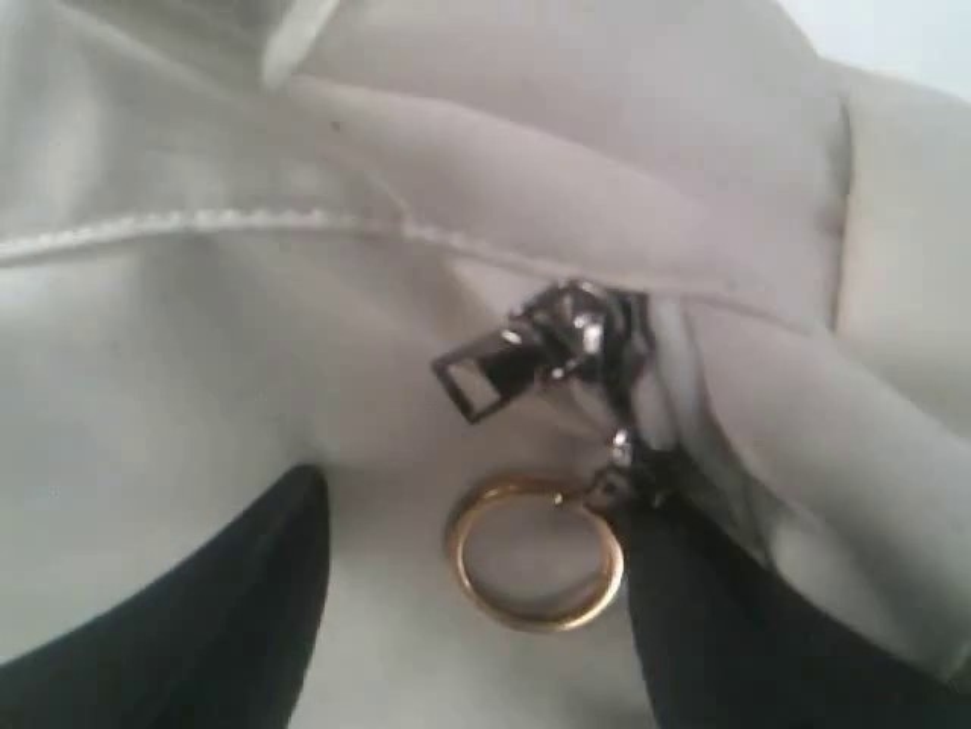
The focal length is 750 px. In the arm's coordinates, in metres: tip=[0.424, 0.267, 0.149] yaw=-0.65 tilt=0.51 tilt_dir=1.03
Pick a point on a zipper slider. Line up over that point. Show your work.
Zipper slider: pixel (546, 357)
Going straight down, the gripper lands at: (480, 533)
Gap right in the picture ≈ 0.009 m
Gap up in the picture ≈ 0.024 m
Picture right, in the arm's axes = (cos(yaw), sin(yaw)) = (cos(-0.65), sin(-0.65)) = (0.796, -0.605)
Picture up, in the arm's axes = (-sin(yaw), cos(yaw)) = (0.605, 0.796)
Move = gap right × picture right + gap up × picture up = 0.009 × (0.796, -0.605) + 0.024 × (0.605, 0.796) = (0.022, 0.014) m
Target = tip + move = (0.424, 0.267) + (0.022, 0.014) = (0.446, 0.281) m
Distance to move = √(0.022² + 0.014²) = 0.026 m
Lined up already (within 0.02 m)? 0.026 ≥ 0.02, so no
